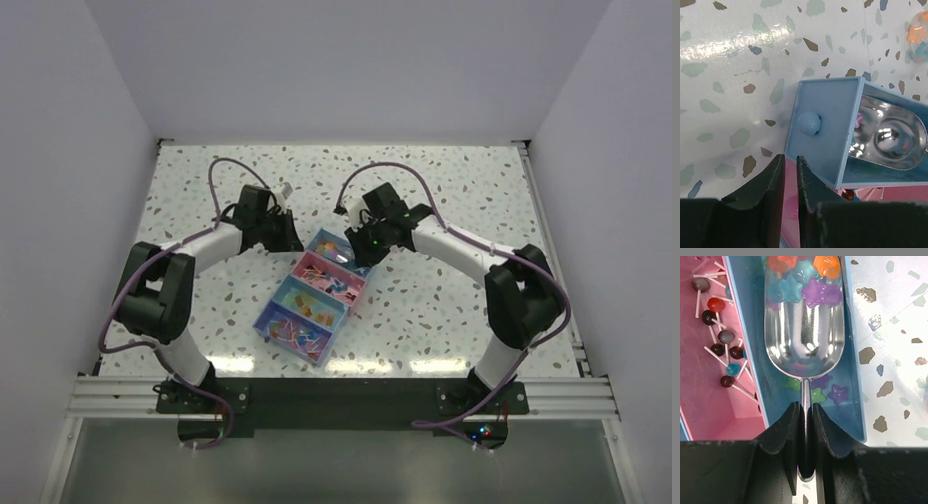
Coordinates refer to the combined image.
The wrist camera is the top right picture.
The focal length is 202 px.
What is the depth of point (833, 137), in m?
0.139
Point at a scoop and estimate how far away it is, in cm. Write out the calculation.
Location: (891, 139)
Opposite edges: (894, 168), (910, 111)
Apparent size = sqrt((910 - 894)^2 + (168 - 111)^2) = 59 px
Real size: about 5.7 cm
Depth = focal length * real size / apparent size = 202 * 5.7 / 59 = 19.5 cm
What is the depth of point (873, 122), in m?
0.192
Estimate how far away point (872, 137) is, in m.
0.193
